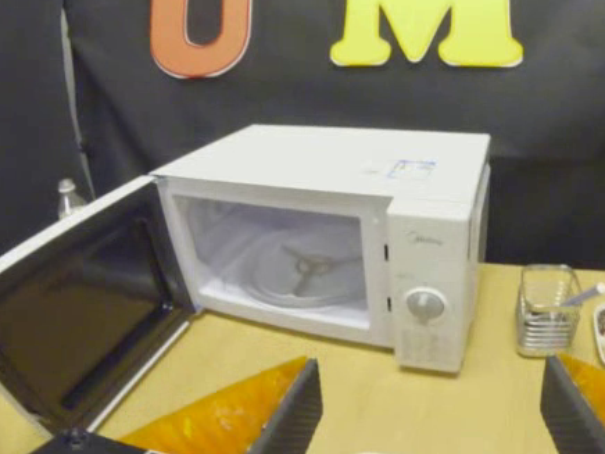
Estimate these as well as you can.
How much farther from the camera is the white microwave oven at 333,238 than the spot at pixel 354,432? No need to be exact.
The depth of the white microwave oven at 333,238 minus the depth of the spot at pixel 354,432 comes out to 22 centimeters.
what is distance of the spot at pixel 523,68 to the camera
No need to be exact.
The distance from the camera to the spot at pixel 523,68 is 66 centimeters.
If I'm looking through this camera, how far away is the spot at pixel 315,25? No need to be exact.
Seen from the camera, the spot at pixel 315,25 lies at a depth of 79 centimeters.
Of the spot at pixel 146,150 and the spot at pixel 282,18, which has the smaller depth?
Out of the spot at pixel 146,150 and the spot at pixel 282,18, closest to the camera is the spot at pixel 282,18.
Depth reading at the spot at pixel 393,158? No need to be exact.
The estimated depth of the spot at pixel 393,158 from the camera is 55 centimeters.
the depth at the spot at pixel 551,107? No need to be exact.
Along the camera's viewing axis, the spot at pixel 551,107 is 67 centimeters out.
